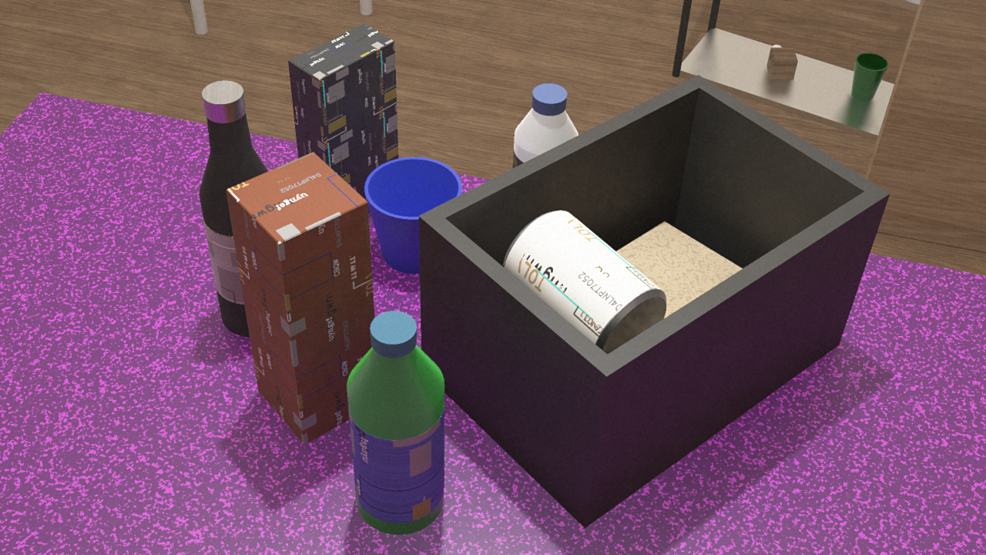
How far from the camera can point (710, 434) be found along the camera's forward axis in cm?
95.0

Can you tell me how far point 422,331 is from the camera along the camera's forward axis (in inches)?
37.89

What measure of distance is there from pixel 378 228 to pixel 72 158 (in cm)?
35.2

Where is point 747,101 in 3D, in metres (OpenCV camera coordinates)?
(0.551, -0.381, 2.586)

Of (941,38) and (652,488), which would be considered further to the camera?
(941,38)

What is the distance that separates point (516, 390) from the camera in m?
0.878

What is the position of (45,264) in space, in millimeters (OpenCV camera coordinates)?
(-402, -11, 1075)

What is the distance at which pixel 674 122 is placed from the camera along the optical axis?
1.013 m

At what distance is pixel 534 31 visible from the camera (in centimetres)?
276.0

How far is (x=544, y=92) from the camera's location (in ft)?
3.391

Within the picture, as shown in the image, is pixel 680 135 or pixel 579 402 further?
pixel 680 135

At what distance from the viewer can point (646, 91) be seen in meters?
2.601

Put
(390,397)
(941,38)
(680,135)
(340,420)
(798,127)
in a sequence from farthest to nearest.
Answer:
1. (798,127)
2. (941,38)
3. (680,135)
4. (340,420)
5. (390,397)

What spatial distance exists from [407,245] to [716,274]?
0.878 feet

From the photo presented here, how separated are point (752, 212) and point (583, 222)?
14.7 centimetres

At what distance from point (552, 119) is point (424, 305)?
213mm

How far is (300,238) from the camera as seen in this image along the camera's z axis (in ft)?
2.623
